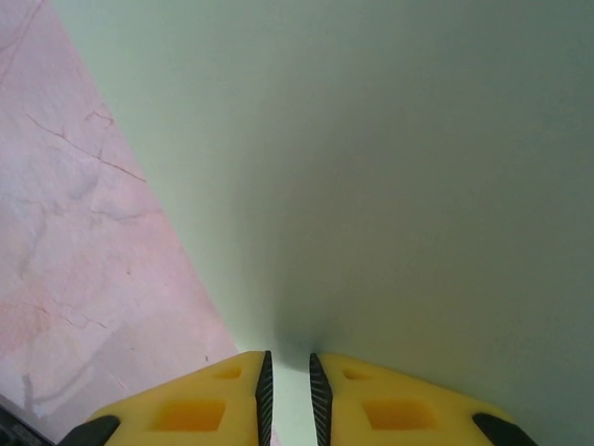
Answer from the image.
**Q: distance between the spot at [27, 275] and the spot at [150, 428]? (in mm) Leave out the unit.**
146

**Q: distance between the spot at [280, 444] and the spot at [81, 375]? (in mm) Leave out the unit.**
127

**Q: distance between the spot at [570, 175] and the spot at [331, 383]? (in mm) Leave out the unit.**
49

**Which is the more distant of the spot at [55, 392] and the spot at [27, 275]?**
spot at [55, 392]

**Which is the far one, the spot at [570, 175] or the spot at [81, 375]?**
spot at [81, 375]

**Is it the case that the spot at [280, 444] lies farther from the camera than the spot at [331, 383]? (yes/no)**
yes

**Give me the range from the camera to the spot at [150, 428]. (in mm) Leave out the unit.**
61

